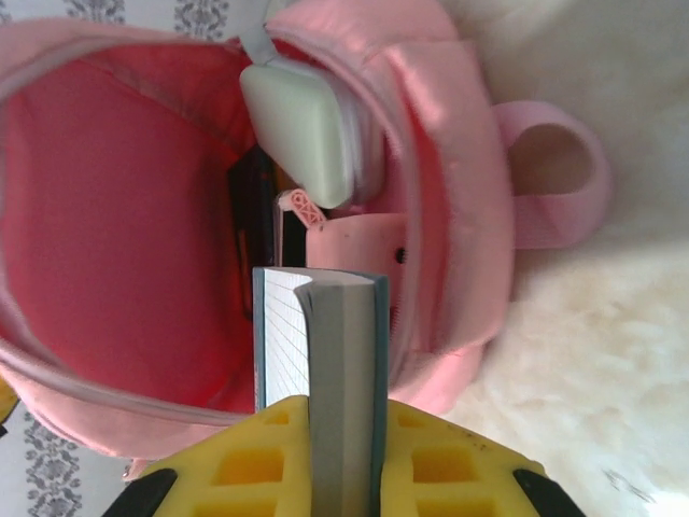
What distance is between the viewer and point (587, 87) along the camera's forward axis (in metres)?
0.170

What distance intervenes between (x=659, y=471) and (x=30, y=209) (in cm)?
35.8

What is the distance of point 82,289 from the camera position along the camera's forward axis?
0.305m

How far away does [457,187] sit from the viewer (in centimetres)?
17.1

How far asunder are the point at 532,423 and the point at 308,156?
7.43 inches

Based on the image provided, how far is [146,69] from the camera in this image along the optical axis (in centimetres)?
31.1

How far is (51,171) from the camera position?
281 millimetres

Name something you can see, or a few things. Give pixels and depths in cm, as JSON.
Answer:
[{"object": "white furry table cover", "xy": [604, 355], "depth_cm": 17.4}, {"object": "open student bag", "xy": [108, 215], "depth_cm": 32.2}, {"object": "book", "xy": [339, 344], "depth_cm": 6.4}, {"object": "pale green case", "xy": [303, 129], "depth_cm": 24.7}]

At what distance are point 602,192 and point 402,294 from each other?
90mm

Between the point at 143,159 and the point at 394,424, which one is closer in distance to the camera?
the point at 394,424

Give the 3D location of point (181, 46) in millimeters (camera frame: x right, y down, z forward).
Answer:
(-119, -158, 306)

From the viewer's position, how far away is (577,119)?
0.175m

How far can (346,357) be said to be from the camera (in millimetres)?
65

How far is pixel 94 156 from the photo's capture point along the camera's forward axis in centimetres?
30.7

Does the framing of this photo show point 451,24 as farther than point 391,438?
Yes

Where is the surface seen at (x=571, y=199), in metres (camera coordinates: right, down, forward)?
(0.094, -0.026, 0.175)

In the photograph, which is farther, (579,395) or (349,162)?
(349,162)
